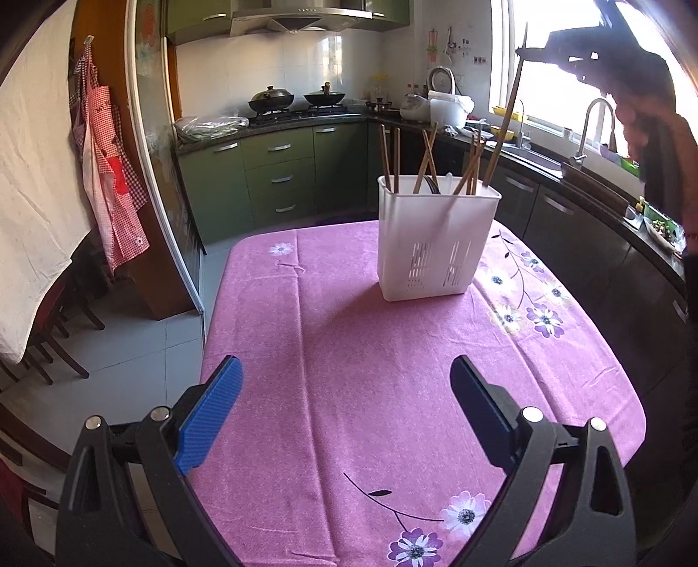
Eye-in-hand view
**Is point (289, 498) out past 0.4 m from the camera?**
no

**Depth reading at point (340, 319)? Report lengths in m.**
0.349 m

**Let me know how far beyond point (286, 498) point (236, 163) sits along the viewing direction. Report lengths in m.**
1.286 m

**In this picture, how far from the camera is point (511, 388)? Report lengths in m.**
0.258 m

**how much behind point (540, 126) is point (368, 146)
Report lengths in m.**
0.706 m

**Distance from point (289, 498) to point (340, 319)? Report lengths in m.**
0.227 m

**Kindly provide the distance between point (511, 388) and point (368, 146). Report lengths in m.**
1.873 m

